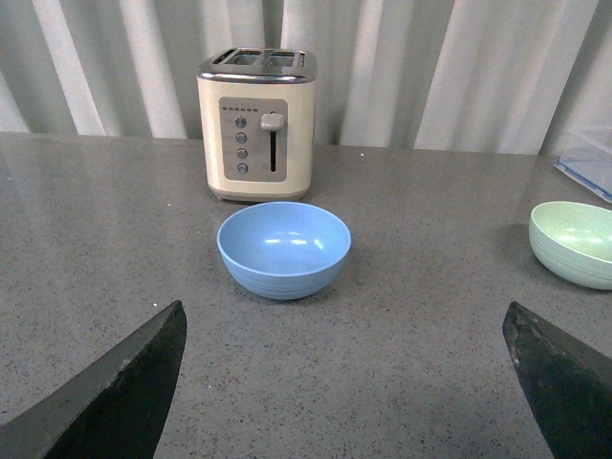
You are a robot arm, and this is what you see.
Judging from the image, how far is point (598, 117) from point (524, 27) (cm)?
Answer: 24.3 cm
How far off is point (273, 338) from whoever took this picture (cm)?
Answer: 34.2 cm
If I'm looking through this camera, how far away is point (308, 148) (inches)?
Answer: 20.2 in
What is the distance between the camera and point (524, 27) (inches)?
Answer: 26.4 in
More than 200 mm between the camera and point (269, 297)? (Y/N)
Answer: Y
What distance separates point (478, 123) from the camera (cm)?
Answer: 76.4 cm
